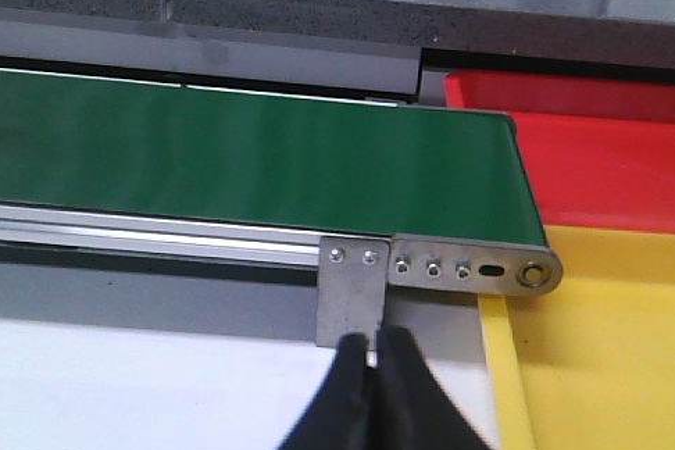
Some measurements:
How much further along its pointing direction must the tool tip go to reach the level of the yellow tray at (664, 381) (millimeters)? ~193 mm.
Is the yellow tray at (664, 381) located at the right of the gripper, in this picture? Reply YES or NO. YES.
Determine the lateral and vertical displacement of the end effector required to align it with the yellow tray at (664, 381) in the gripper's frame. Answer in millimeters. 143 mm to the right and 136 mm down.
